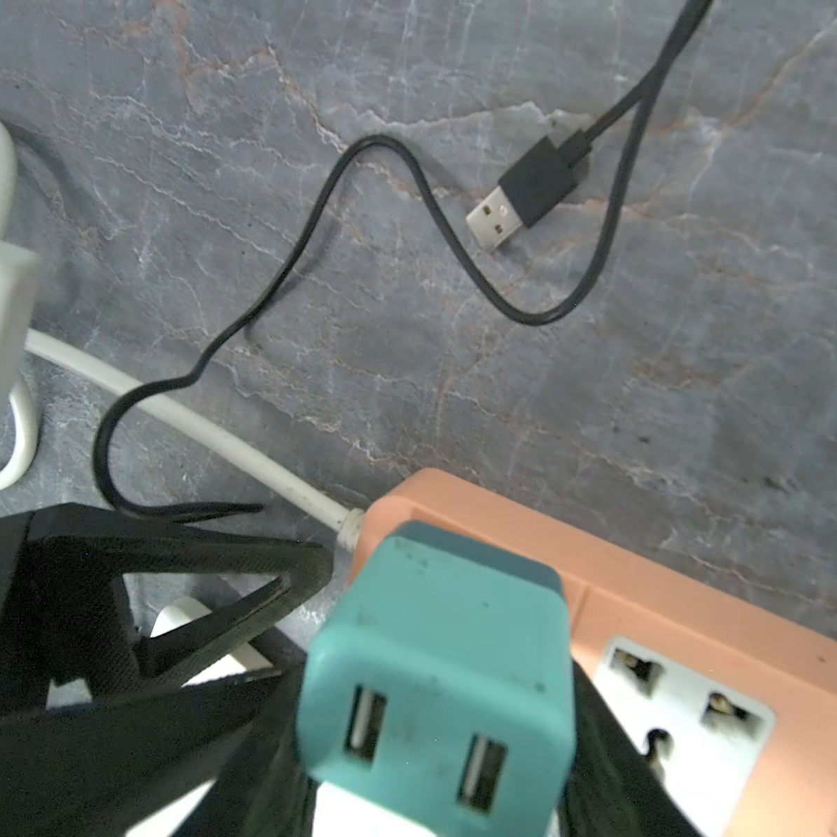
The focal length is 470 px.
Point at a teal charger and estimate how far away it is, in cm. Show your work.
Location: (434, 673)
Endpoints: (317, 638), (575, 730)
Size in pixels = √((575 - 317)² + (730 - 638)²) = 274 px
Actual size ≈ 3.9 cm
Depth = focal length · actual size / size in pixels = 470 · 3.9 / 274 = 6.7 cm
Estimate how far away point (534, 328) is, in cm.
13.2
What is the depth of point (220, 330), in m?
0.168
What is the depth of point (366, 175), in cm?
14.4
